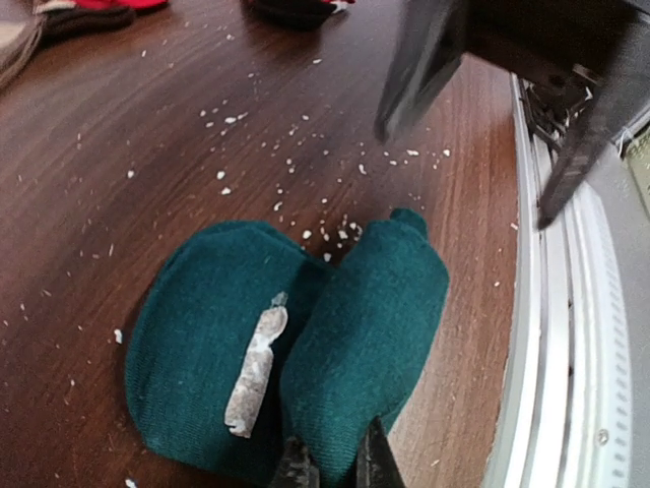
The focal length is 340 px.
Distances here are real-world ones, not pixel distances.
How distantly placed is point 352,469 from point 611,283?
0.288 metres

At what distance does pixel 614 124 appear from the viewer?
2.77 inches

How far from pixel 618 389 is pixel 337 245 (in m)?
0.220

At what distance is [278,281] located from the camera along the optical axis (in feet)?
0.389

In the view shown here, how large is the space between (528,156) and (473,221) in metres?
0.149

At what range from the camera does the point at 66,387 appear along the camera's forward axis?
8.3 centimetres

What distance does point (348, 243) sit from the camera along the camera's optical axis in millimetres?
151

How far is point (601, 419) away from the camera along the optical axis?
0.494 feet

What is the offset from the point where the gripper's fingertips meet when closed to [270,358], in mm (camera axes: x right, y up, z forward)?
(-21, 19, 11)

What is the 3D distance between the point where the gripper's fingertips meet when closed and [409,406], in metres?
0.042

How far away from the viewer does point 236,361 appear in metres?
0.100

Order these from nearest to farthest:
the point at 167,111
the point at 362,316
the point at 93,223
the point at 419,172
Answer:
the point at 362,316 → the point at 93,223 → the point at 167,111 → the point at 419,172

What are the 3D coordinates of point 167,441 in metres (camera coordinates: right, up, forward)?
(-0.048, -0.054, 0.081)

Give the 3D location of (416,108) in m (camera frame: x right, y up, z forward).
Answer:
(0.031, 0.054, 0.117)

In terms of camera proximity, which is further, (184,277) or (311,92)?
(311,92)

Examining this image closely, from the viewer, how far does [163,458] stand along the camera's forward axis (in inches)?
3.35

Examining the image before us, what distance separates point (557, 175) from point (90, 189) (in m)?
0.174

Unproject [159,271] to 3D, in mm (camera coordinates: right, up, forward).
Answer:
(-63, -6, 113)

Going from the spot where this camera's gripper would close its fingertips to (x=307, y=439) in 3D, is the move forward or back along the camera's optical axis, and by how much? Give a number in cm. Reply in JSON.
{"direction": "back", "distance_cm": 2.4}

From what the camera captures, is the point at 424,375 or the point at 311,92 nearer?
the point at 424,375

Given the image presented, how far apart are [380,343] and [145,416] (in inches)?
2.82

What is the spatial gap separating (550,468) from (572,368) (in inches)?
2.53

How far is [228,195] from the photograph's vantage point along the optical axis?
0.465 feet

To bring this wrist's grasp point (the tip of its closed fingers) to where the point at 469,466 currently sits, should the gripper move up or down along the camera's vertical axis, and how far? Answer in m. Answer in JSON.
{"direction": "down", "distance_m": 0.037}

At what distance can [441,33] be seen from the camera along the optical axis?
0.098m

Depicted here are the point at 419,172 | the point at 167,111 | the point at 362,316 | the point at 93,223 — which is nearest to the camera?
the point at 362,316

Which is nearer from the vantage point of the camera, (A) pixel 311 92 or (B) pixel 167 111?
(B) pixel 167 111
